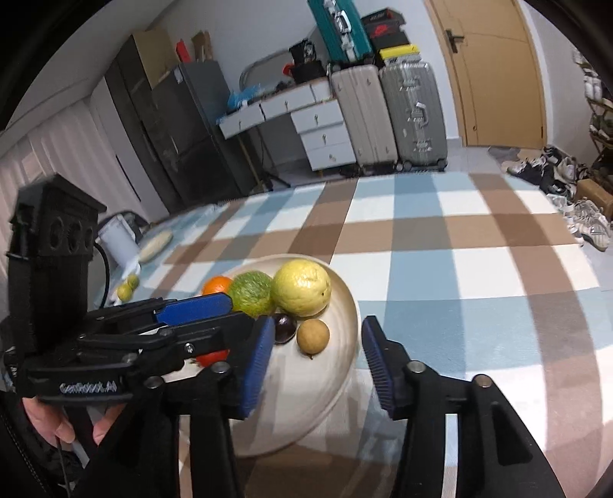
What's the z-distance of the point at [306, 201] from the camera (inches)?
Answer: The camera is 15.8 in from the point at [306, 201].
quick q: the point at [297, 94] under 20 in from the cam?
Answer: no
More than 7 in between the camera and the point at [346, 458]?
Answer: no
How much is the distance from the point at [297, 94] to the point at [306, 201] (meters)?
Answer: My estimate is 1.373 m.
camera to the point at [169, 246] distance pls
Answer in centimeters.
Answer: About 76.6 cm.
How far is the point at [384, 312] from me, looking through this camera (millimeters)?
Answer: I'd estimate 188 mm.
